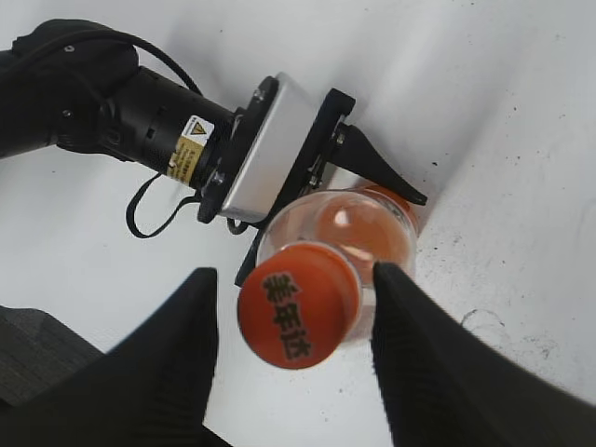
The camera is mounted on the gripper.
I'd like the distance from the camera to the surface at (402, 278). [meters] roughly 0.107 meters
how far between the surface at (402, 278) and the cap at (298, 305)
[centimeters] roughly 2.6 centimeters
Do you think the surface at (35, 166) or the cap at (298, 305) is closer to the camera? the cap at (298, 305)
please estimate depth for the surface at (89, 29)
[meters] roughly 0.263 meters
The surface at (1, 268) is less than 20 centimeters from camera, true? no
